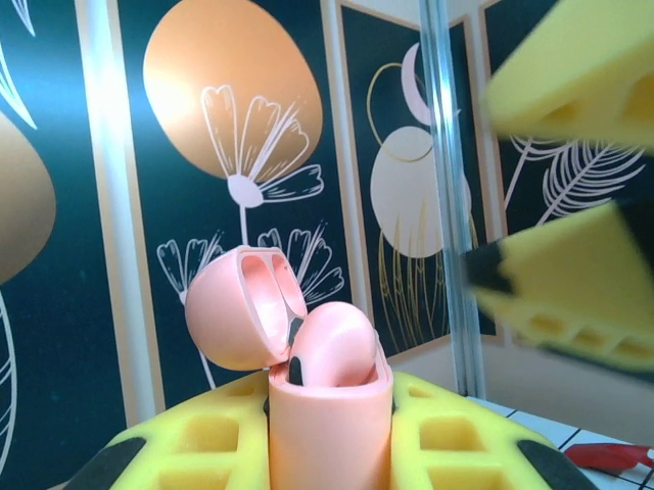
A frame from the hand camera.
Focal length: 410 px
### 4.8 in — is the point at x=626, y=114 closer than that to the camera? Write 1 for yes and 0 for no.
1

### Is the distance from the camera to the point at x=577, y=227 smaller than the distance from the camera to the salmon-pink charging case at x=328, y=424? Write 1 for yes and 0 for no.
0

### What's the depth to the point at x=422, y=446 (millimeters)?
Approx. 68 mm

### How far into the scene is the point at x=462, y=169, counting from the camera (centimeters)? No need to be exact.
Approx. 80 cm

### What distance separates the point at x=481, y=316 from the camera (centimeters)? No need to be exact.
Approx. 80 cm

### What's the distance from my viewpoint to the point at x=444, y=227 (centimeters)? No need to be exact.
Approx. 81 cm

